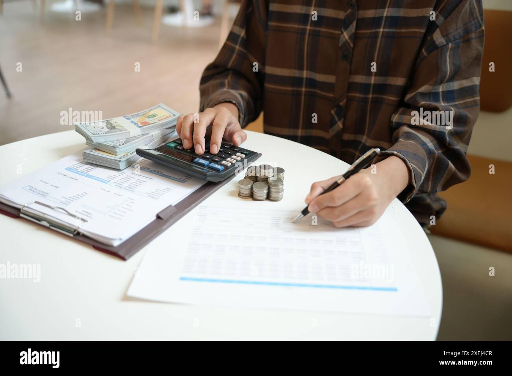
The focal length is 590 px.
- distance from camera to the calculator @ <201, 162>? Round it.
- 75cm
- How long is the black pen @ <346, 175> in actual size? Round it.
- 13cm
- Can u tell how long the printed document @ <281, 263> is
Round it.
- 28cm
